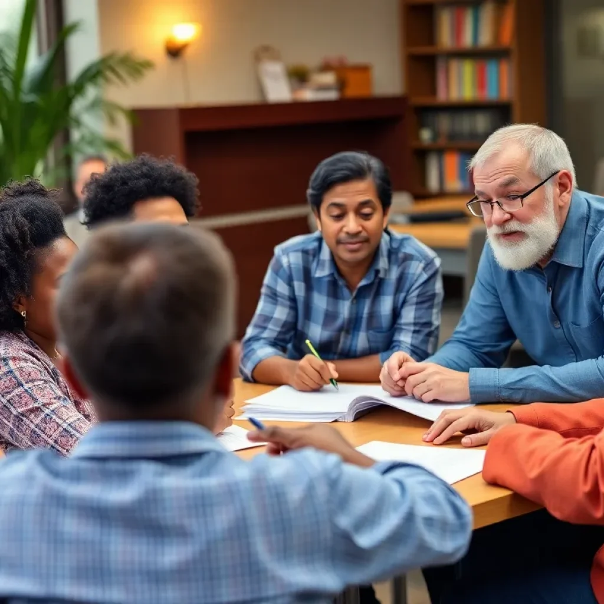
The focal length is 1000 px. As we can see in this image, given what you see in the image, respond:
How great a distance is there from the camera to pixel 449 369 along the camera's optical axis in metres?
2.22

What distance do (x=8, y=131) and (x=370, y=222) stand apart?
2739mm

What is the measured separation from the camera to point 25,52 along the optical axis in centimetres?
485

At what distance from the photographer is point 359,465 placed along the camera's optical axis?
50.8 inches

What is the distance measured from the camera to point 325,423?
2107 mm

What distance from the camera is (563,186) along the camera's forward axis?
7.62 ft

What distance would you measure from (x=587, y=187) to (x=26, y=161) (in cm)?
390

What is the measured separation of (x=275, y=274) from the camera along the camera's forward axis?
2.82m

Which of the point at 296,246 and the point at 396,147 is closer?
the point at 296,246

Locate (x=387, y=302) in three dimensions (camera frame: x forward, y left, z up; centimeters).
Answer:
(276, -24, 0)

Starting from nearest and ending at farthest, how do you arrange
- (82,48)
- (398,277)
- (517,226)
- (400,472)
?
(400,472)
(517,226)
(398,277)
(82,48)

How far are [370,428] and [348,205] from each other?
892 millimetres

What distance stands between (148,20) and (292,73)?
3.64ft

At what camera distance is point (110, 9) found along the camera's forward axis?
603 centimetres

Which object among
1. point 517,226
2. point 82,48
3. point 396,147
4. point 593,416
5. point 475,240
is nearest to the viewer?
point 593,416

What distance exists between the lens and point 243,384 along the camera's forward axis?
258cm

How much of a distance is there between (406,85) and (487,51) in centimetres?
63

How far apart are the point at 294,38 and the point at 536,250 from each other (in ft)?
16.5

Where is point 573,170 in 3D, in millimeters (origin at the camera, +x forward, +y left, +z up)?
(2344, -635, 307)

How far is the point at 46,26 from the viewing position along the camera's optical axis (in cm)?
611

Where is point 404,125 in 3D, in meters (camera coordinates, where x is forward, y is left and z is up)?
(7.23, -0.74, 1.28)

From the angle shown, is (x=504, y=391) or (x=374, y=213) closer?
(x=504, y=391)

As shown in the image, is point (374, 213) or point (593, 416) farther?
point (374, 213)
